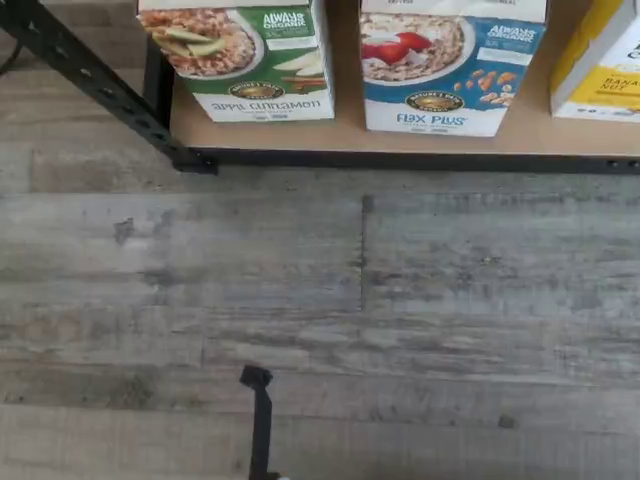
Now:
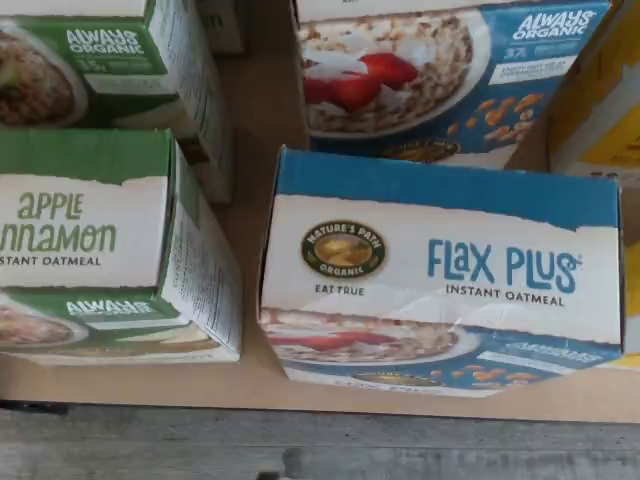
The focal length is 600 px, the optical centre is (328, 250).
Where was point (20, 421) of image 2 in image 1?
[188, 179]
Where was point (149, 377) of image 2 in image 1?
[277, 132]
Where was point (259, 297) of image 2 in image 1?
[361, 8]
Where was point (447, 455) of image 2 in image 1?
[473, 197]
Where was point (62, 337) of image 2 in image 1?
[248, 62]
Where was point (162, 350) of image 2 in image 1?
[294, 89]
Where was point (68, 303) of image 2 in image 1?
[266, 16]
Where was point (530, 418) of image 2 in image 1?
[527, 152]
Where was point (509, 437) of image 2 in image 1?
[518, 185]
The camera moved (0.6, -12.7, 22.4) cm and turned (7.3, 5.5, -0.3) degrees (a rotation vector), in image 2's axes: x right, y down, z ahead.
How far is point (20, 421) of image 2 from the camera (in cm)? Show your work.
Match in image 1: (188, 179)
Lens distortion: small
Corrected for the turn = (188, 179) rotated by (-7.3, -5.5, 0.3) degrees = (127, 254)
Disparity in y = 254 - 421 = -167 px
Pixels from centre = 254 - 250 = 4 px
Depth = (focal length * move down - pixels from centre * move ahead) / disparity = (600 * (-12.7) - 4 * 22.4) / (-167) = (-7620 - 89.6) / (-167) = -7709.6 / (-167) = 46.2 cm
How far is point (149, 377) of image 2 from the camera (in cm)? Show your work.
Match in image 1: (277, 132)
Lens distortion: small
Corrected for the turn = (277, 132) rotated by (-7.3, -5.5, 0.3) degrees = (220, 209)
Disparity in y = 209 - 377 = -168 px
Pixels from centre = 209 - 250 = -41 px
Depth = (focal length * move down - pixels from centre * move ahead) / disparity = (600 * (-12.7) - (-41) * 22.4) / (-168) = (-7620 - (-918.4)) / (-168) = -6701.6 / (-168) = 39.9 cm
